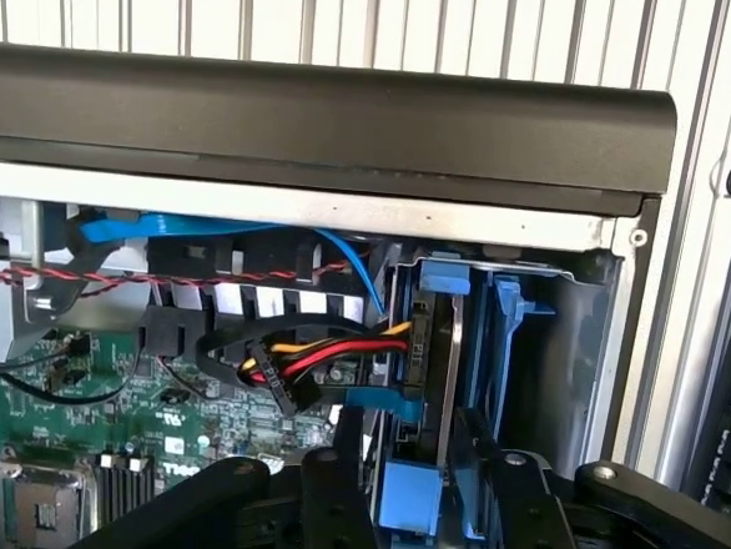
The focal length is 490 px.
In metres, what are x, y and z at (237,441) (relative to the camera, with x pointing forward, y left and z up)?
(0.336, 0.088, -0.115)

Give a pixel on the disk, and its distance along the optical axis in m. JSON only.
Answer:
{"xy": [449, 354], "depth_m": 0.175}

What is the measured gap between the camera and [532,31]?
11.81 inches

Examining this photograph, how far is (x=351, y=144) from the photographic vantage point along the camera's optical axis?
14.6 cm

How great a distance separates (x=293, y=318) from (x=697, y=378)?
0.906 ft

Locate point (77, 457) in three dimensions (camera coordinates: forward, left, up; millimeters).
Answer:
(350, 207, -132)

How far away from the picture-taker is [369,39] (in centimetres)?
31.0

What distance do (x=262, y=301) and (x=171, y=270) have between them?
0.149 ft

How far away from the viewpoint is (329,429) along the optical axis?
0.325 m

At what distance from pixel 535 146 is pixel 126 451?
33.9 cm

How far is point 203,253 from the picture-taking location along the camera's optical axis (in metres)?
0.230

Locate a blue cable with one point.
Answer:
(363, 272)

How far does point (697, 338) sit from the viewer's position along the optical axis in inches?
12.43

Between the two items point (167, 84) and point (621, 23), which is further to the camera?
point (621, 23)

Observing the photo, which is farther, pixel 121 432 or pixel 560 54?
pixel 121 432

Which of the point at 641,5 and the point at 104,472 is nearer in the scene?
the point at 641,5

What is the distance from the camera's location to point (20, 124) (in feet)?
0.512

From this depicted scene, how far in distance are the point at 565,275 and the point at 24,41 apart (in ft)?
1.212

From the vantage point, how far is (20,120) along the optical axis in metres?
0.156
